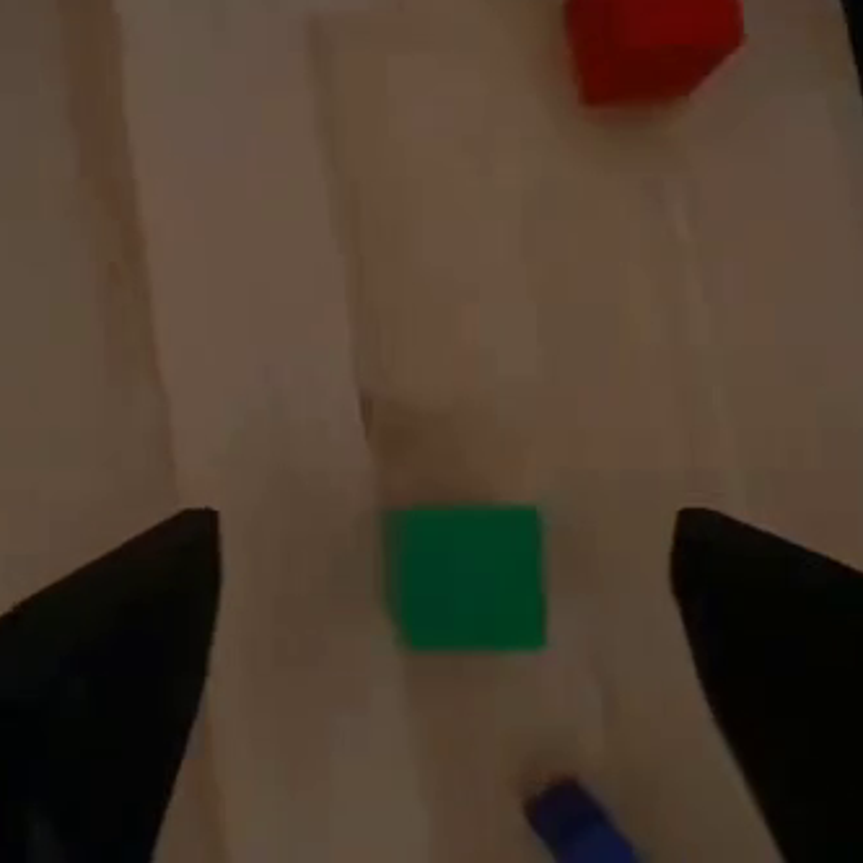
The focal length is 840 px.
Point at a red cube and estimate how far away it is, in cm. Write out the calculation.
Pixel: (651, 14)
Opposite edges: (563, 19), (742, 19)
Span in pixels = 742 - 563 = 179 px
True span ≈ 4.4 cm
Depth = focal length · true span / span in pixels = 840 · 4.4 / 179 = 20.6 cm
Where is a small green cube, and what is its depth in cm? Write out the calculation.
Pixel: (467, 574)
Opposite edges: (465, 506), (465, 651)
Span in pixels = 651 - 506 = 145 px
True span ≈ 3.0 cm
Depth = focal length · true span / span in pixels = 840 · 3.0 / 145 = 17.4 cm
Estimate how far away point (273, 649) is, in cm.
19.6
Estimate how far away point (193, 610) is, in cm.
9.5
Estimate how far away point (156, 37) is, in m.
0.21
